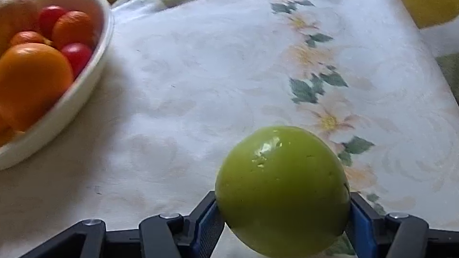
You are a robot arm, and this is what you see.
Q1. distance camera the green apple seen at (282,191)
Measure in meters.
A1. 0.111 meters

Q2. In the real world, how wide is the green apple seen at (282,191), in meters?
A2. 0.045 meters

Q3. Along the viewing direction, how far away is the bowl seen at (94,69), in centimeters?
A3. 20.6 centimeters

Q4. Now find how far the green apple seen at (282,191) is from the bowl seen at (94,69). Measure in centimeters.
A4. 16.2 centimeters

